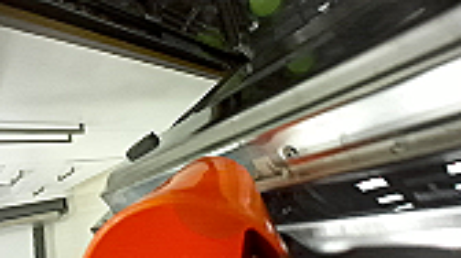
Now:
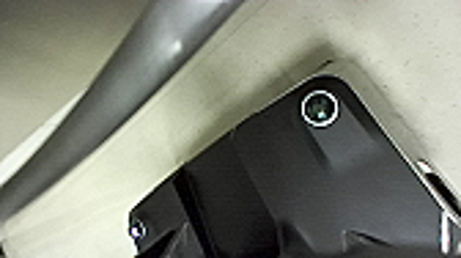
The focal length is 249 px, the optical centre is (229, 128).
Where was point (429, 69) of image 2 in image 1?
out of view
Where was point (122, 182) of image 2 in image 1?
hidden
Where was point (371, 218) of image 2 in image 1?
out of view
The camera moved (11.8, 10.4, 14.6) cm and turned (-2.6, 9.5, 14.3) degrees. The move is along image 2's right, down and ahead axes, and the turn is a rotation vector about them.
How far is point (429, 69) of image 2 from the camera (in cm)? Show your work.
Same point in image 1: out of view, so can't triangulate
Depth ~ 52.5 cm
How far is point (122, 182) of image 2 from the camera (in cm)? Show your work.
Same point in image 1: hidden, so can't triangulate
Depth ~ 110.1 cm
